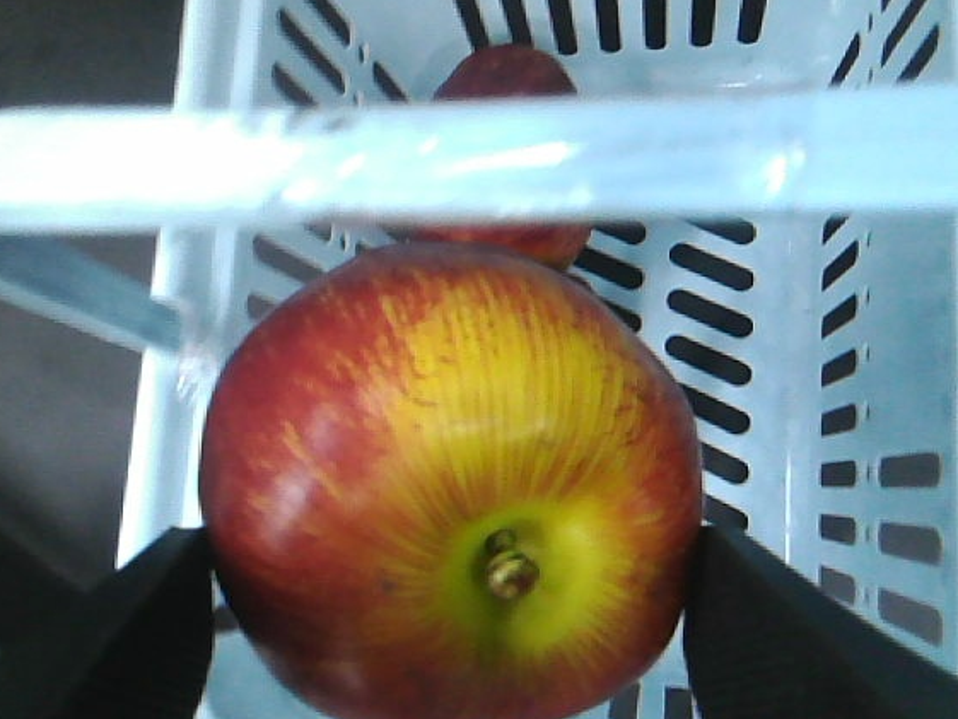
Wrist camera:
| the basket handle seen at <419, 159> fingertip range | 60 millimetres. |
